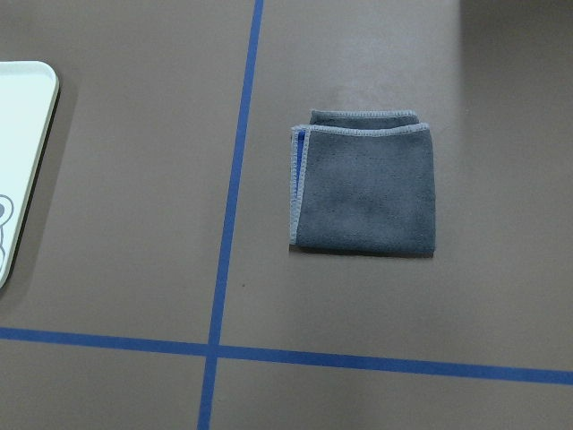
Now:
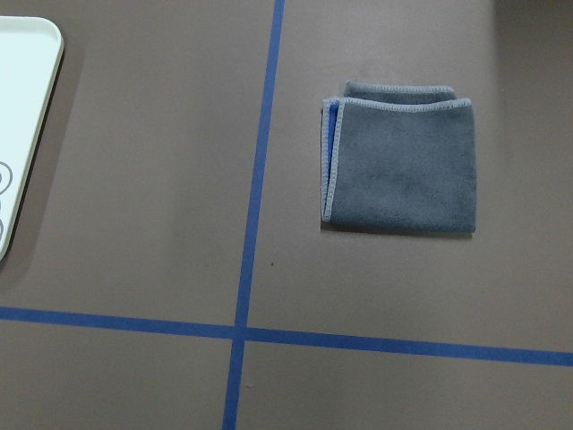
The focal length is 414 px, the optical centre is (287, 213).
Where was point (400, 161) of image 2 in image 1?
[363, 185]
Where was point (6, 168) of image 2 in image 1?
[8, 200]
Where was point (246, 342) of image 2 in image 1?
[218, 359]
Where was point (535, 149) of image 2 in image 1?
[497, 168]
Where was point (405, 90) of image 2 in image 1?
[369, 115]
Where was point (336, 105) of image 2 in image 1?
[303, 132]
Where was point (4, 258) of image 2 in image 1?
[5, 283]
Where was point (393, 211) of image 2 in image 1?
[355, 234]
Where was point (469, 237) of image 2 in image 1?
[430, 257]
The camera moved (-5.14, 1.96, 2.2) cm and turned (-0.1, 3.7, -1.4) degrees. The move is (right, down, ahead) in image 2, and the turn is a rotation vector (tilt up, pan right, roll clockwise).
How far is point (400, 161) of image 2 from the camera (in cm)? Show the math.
In image 1: (363, 185)
Lens distortion: small
Corrected for the turn = (363, 185) rotated by (0.1, -3.7, 1.4) degrees = (336, 186)
Disparity in x = 336 - 400 = -64 px
Pixels from centre = 336 - 287 = 49 px
Depth = (focal length × move right - pixels from centre × move ahead) / disparity = (414 × (-5.14) - 49 × 2.2) / (-64) = (-2127.96 - 107.8) / (-64) = -2235.76 / (-64) = 34.9 cm
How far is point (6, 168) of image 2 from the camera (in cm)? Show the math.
In image 1: (8, 200)
Lens distortion: small
Corrected for the turn = (8, 200) rotated by (0.1, -3.7, 1.4) degrees = (-32, 191)
Disparity in x = -32 - 6 = -38 px
Pixels from centre = -32 - 287 = -319 px
Depth = (focal length × move right - pixels from centre × move ahead) / disparity = (414 × (-5.14) - (-319) × 2.2) / (-38) = (-2127.96 - (-701.8)) / (-38) = -1426.16 / (-38) = 37.5 cm
